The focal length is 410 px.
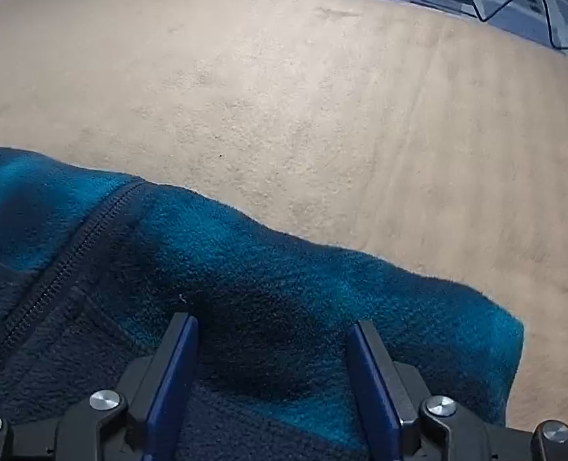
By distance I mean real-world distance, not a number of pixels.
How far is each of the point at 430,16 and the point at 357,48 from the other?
0.387ft

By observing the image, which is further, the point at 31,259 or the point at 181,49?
the point at 181,49

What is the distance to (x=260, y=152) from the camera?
0.224m

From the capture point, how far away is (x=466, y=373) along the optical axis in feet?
0.362

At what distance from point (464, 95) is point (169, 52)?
9.05 inches

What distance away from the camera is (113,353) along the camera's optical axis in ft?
0.376

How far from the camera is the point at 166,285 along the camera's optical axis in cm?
12.8

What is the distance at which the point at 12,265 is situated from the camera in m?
0.128

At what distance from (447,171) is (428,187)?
0.019 meters

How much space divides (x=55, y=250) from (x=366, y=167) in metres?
0.161

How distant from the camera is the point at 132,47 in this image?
0.294 m

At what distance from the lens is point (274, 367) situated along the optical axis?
0.116 metres

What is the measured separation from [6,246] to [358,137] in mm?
194

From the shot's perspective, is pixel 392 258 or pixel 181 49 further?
pixel 181 49

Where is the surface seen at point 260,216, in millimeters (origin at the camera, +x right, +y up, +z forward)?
(-12, 7, 197)

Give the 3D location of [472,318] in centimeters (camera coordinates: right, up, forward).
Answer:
(6.4, -3.0, 12.3)

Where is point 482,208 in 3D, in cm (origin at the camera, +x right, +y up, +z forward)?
(10.8, 1.1, 20.0)

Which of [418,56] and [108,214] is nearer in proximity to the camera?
[108,214]

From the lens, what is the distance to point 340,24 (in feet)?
1.035

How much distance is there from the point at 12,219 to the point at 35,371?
70 mm

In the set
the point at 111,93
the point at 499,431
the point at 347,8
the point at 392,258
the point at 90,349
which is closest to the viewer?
the point at 499,431

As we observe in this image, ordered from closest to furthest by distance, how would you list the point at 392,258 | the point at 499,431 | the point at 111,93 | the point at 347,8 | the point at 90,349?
the point at 499,431 → the point at 90,349 → the point at 392,258 → the point at 111,93 → the point at 347,8

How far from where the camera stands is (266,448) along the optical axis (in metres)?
0.097
